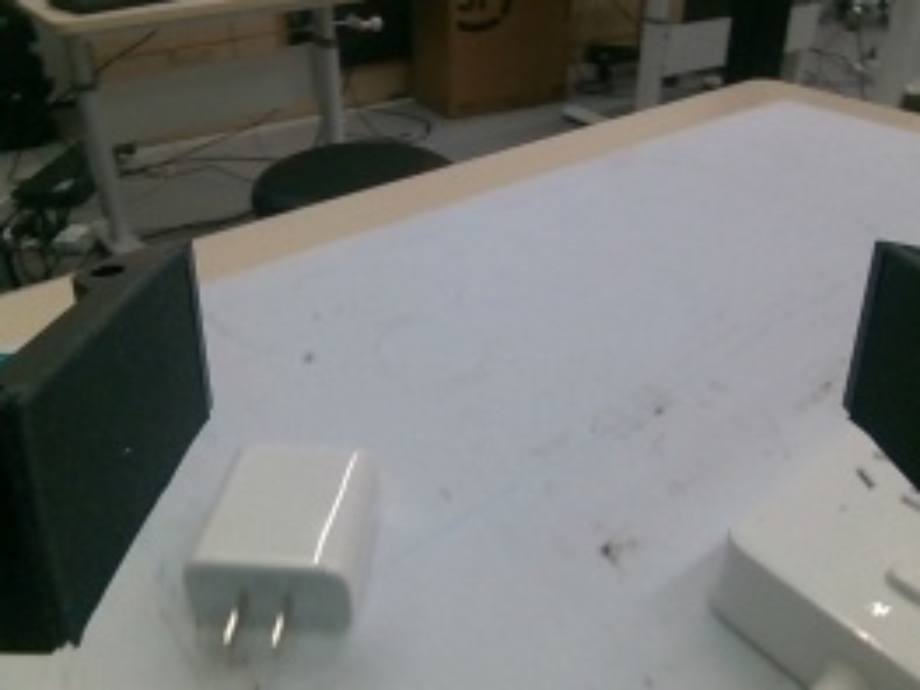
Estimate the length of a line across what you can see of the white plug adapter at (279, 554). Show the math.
Actual span ≈ 5.8 cm
Edge pixels: (279, 446), (279, 642)
Apparent span = 642 - 446 = 196 px
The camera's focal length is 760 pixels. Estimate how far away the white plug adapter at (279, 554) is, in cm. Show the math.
Depth = focal length * actual span / apparent span = 760 * 5.8 / 196 = 22.5 cm
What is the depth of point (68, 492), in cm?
6.7
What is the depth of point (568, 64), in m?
2.861
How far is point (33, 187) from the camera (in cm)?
202.1
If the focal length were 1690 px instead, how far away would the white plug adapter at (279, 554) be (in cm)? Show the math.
Depth = focal length * actual span / apparent span = 1690 * 5.8 / 196 = 50.0 cm
